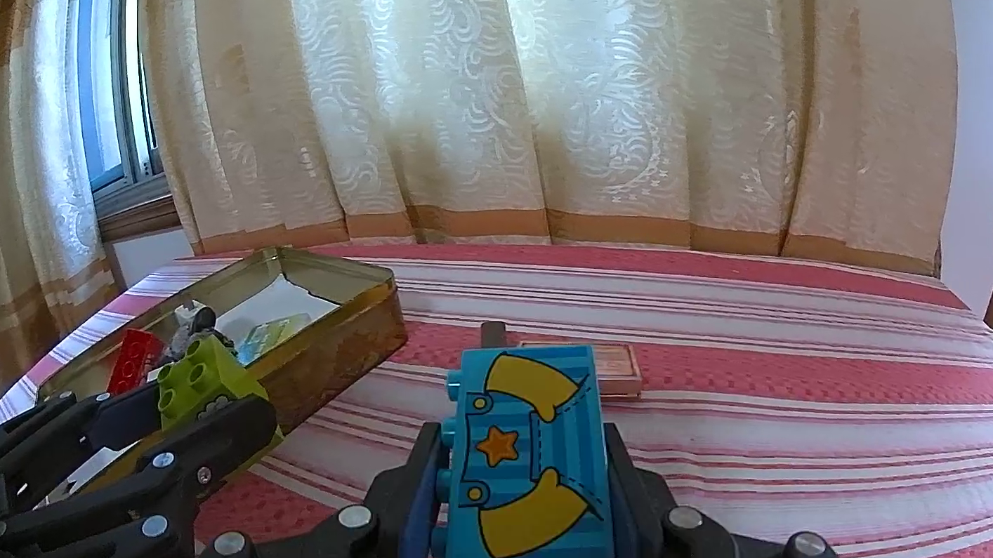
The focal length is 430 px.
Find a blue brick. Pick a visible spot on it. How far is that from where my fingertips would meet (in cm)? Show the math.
Where the fingertips would meet: pixel (520, 442), depth ~ 12.9 cm
Blue brick: pixel (529, 465), depth ~ 9.9 cm
Ahead = object depth - fingertip depth = 9.9 - 12.9 = -3.0 cm
Right of the fingertips ~ 0.2 cm
Down from the fingertips ~ -0.3 cm
Distance = sqrt(ahead**2 + right**2 + down**2) = sqrt((-3.0)**2 + 0.2**2 + (-0.3)**2) = 3.0 cm
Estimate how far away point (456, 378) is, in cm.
12.1
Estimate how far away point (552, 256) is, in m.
0.427
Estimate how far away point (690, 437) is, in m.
0.209
